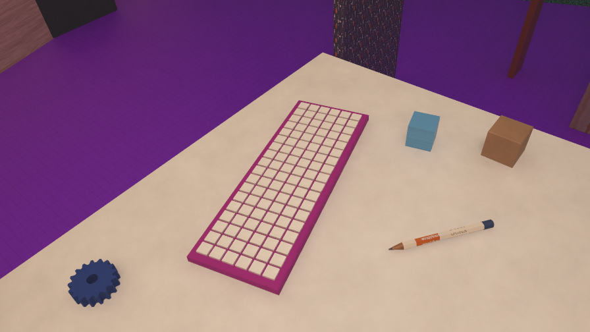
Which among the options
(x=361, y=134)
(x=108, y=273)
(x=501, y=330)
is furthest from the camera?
(x=361, y=134)

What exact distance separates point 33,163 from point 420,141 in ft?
6.29

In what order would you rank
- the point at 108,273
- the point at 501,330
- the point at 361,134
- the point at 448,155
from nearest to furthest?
the point at 501,330
the point at 108,273
the point at 448,155
the point at 361,134

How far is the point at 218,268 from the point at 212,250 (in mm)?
26

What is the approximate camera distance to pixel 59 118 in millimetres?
2257

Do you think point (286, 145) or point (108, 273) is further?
point (286, 145)

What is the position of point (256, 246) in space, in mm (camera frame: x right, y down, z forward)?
(-49, 103, 569)

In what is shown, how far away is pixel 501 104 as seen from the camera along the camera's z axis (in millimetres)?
2134

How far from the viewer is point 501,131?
65.3cm

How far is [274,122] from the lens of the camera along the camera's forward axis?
0.78 meters

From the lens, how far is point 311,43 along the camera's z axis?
8.714ft

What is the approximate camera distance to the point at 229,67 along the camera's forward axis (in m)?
2.52

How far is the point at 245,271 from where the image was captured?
54.7 centimetres

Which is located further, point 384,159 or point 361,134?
point 361,134

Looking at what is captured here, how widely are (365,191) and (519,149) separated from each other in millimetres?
229

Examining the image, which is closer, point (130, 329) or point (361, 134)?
point (130, 329)

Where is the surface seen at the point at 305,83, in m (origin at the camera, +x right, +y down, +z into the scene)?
(0.021, -0.157, 0.857)

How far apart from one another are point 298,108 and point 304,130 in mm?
62

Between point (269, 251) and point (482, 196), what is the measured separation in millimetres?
310

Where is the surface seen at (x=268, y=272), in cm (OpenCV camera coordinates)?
(-3.2, 12.9, 54.1)

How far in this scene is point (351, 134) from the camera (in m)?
0.72

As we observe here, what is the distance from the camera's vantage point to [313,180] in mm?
651

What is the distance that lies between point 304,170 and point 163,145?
1530 mm
